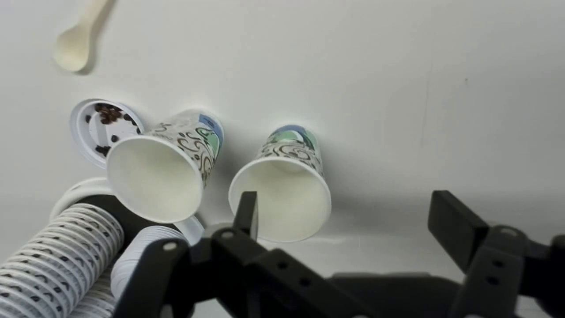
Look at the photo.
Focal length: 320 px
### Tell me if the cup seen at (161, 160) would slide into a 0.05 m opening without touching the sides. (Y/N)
N

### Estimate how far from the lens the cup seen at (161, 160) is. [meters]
Looks like 0.336 m.

